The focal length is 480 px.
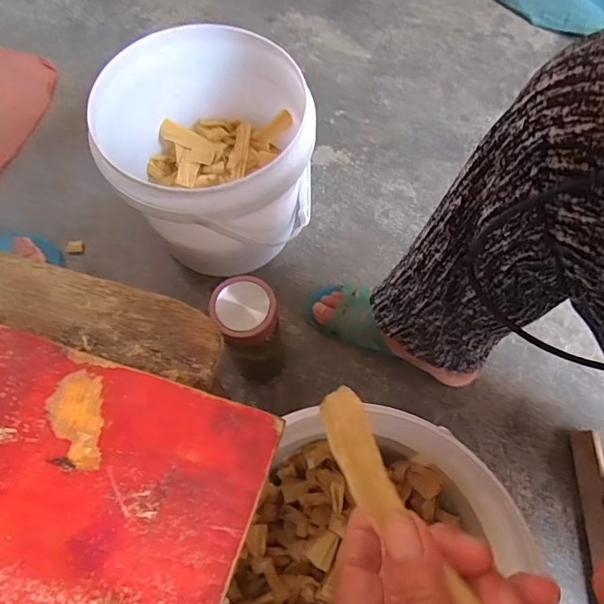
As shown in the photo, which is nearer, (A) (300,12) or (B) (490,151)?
(B) (490,151)

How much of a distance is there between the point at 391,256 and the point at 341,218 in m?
0.097

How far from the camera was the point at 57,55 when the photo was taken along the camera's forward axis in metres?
0.862

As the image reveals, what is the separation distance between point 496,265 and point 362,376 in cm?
30.4

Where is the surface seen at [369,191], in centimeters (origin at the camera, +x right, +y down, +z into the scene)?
(10.7, -17.4, 76.7)

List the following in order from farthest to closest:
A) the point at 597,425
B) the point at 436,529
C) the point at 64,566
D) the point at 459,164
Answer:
the point at 459,164 → the point at 597,425 → the point at 436,529 → the point at 64,566

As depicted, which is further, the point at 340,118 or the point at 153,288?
the point at 340,118

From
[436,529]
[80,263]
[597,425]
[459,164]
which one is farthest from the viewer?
[459,164]

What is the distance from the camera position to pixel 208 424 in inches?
7.47

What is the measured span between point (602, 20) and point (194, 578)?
43.97 inches

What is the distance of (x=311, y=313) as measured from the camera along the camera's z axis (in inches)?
26.69

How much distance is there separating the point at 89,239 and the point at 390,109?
0.536m

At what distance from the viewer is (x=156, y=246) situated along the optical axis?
72.3cm

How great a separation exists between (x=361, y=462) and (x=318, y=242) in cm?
51.4

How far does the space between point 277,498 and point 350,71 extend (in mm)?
728

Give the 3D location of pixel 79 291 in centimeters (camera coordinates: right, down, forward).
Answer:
(-10.2, -0.5, 22.2)

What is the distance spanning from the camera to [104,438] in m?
0.187

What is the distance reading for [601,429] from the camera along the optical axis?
63.2 centimetres

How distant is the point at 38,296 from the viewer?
22.1cm

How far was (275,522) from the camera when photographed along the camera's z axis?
506 millimetres

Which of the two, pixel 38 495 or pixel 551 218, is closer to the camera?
pixel 38 495

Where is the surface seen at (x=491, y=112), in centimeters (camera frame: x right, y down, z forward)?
(32.3, -32.3, 82.7)

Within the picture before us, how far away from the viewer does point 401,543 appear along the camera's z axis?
17.8 cm
